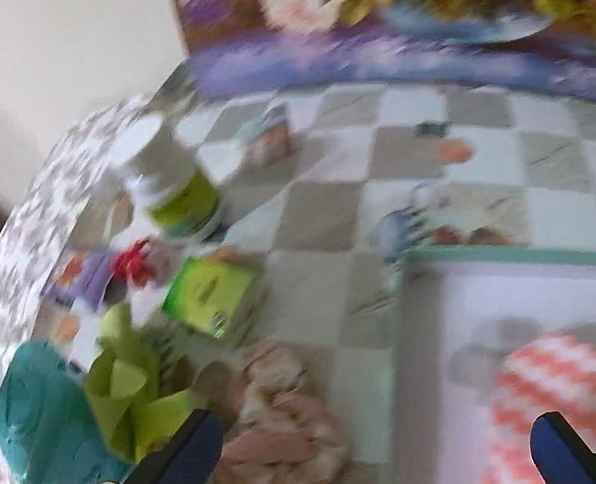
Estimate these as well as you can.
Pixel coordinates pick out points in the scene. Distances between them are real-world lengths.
Prompt: What is the direct line distance between point column 180, row 199 and point column 483, row 460?
Response: 10.3 inches

Prompt: depth of point column 424, row 85
Response: 13.5 inches

Prompt: So how far away from us is point column 560, row 207 in this picture?
Response: 8.8 inches

Prompt: Depth comparison between point column 501, row 336 and point column 383, row 90: which is farther?
Response: Point column 383, row 90

